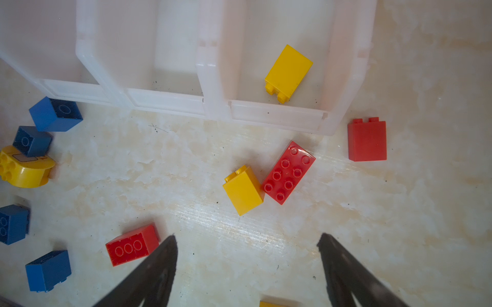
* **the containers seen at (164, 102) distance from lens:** 0.193 metres
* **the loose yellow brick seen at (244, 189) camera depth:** 0.193 metres
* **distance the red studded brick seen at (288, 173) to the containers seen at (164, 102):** 0.159 metres
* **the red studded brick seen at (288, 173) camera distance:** 0.197 metres
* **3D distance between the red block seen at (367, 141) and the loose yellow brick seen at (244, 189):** 0.140 metres
